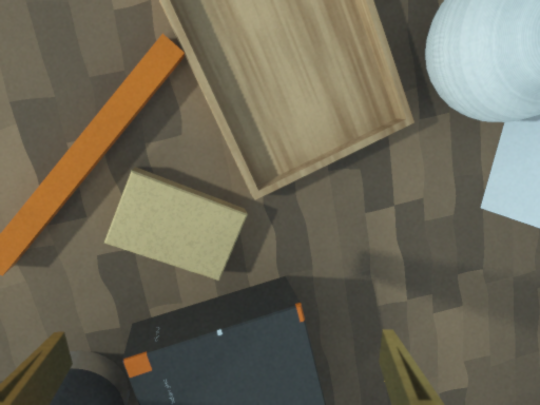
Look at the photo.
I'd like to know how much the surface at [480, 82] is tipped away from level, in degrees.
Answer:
63 degrees
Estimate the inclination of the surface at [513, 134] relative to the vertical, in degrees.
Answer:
0 degrees
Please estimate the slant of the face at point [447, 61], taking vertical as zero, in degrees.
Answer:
11 degrees
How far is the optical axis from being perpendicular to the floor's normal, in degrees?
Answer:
74 degrees
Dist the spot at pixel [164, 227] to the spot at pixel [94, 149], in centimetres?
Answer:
5 cm
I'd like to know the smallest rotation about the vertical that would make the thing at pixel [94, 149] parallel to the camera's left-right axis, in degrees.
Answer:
49 degrees
